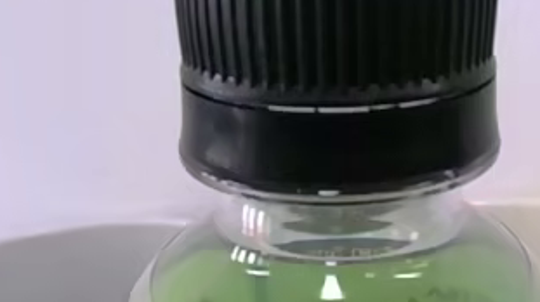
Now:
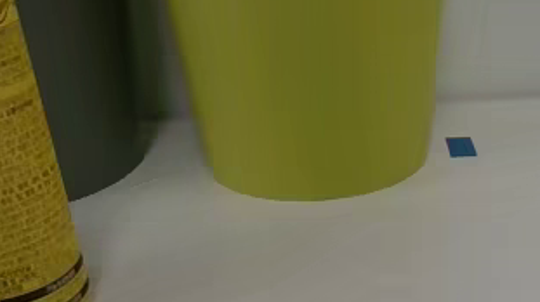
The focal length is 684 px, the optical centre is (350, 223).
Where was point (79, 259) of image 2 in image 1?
out of view
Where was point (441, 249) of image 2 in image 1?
out of view
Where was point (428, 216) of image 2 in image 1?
out of view
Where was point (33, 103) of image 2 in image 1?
out of view
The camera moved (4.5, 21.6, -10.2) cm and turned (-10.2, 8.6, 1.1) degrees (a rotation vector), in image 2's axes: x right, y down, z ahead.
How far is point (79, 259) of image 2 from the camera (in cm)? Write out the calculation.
Match in image 1: out of view, so can't triangulate
Estimated depth: about 32.1 cm
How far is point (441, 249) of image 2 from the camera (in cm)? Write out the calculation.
Match in image 1: out of view, so can't triangulate
Estimated depth: about 36.8 cm
